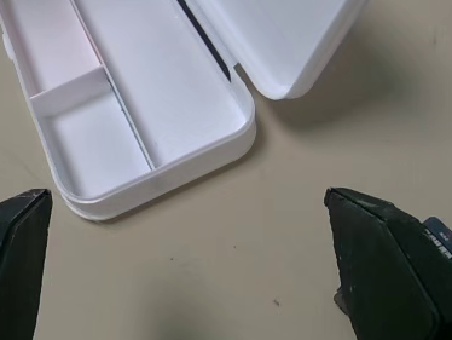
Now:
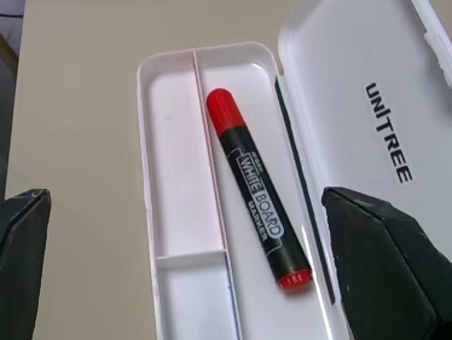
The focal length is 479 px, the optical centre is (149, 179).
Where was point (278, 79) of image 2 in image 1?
out of view
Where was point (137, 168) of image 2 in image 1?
out of view
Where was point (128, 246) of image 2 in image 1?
[5, 105]
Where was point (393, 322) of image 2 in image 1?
on the gripper
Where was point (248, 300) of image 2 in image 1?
[140, 105]
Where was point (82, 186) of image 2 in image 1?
out of view
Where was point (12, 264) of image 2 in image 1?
on the gripper
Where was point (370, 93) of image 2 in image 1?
out of view
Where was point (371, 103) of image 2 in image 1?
out of view
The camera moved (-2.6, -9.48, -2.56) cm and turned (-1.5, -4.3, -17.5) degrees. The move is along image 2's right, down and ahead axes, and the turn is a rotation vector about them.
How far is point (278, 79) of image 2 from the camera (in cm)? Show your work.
Match in image 1: out of view, so can't triangulate
Depth by eye: about 28.5 cm
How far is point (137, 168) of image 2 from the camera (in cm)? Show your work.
Match in image 1: out of view, so can't triangulate
Depth by eye: about 28.2 cm
